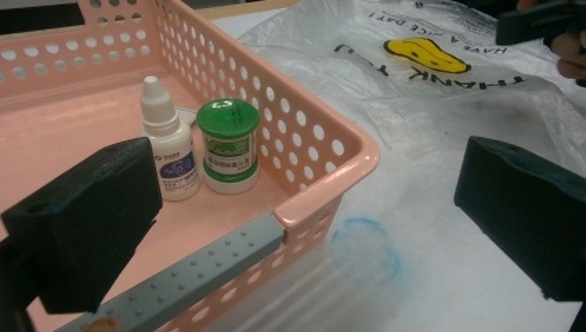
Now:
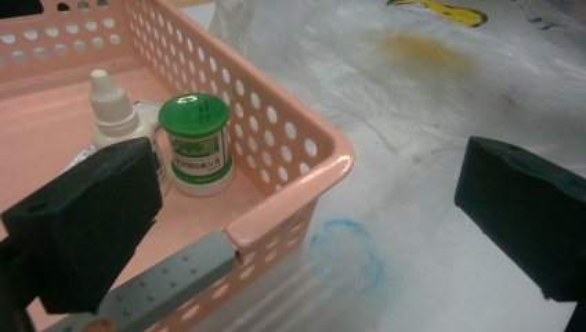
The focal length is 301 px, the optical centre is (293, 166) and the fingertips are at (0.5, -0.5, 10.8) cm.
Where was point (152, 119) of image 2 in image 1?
[187, 122]
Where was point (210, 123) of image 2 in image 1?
[243, 126]
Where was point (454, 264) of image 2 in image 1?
[466, 261]
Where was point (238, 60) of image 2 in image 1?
[269, 68]
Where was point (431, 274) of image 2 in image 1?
[445, 269]
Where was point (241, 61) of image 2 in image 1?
[272, 69]
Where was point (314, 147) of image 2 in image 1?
[341, 147]
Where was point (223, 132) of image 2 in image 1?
[253, 134]
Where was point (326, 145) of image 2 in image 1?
[353, 145]
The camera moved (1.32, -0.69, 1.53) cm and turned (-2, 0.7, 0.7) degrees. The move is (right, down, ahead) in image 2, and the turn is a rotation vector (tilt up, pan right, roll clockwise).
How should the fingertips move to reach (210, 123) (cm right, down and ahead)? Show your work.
Same point in image 1: (243, 126)
Lens distortion: small
Without the rotation = (243, 126) rotated by (2, -0.7, -0.7) degrees = (238, 116)
Shift in x = 238 − 210 = 28 px
Pixels from centre = 238 − 293 = -55 px
Depth = (focal length × move right − pixels from centre × move ahead) ÷ shift = (301 × 1.32 − (-55) × 1.53) ÷ 28 = (397.32 − (-84.15)) ÷ 28 = 481.47 ÷ 28 = 17.2 cm
Right of the camera = (x − centre x) × depth ÷ focal length = (210 − 293) × 17.2 ÷ 301 = -4.7 cm
Down from the camera = (y − centre y) × depth ÷ focal length = (123 − 166) × 17.2 ÷ 301 = -2.5 cm
From the fingertips = (right, down, depth) − fingertips = (-4.7, -2.5, 17.2) − (0.5, -0.5, 10.8) = (-5.2, -2.0, 6.4) cm
Would closing now pinch that exact spot? no
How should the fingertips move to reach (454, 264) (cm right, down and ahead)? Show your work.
Same point in image 1: (466, 261)
Lens distortion: small
Without the rotation = (466, 261) rotated by (2, -0.7, -0.7) degrees = (460, 247)
Shift in y = 247 − 264 = -17 px
Pixels from centre = 247 − 166 = 81 px
Depth = (focal length × move down − pixels from centre × move ahead) ÷ shift = (301 × (-0.69) − 81 × 1.53) ÷ (-17) = (-207.69 − 123.93) ÷ (-17) = -331.62 ÷ (-17) = 19.5 cm
Right of the camera = (x − centre x) × depth ÷ focal length = (454 − 293) × 19.5 ÷ 301 = 10.4 cm
Down from the camera = (y − centre y) × depth ÷ focal length = (264 − 166) × 19.5 ÷ 301 = 6.3 cm
From the fingertips = (right, down, depth) − fingertips = (10.4, 6.3, 19.5) − (0.5, -0.5, 10.8) = (9.9, 6.8, 8.7) cm
Would closing now pinch that exact spot? no
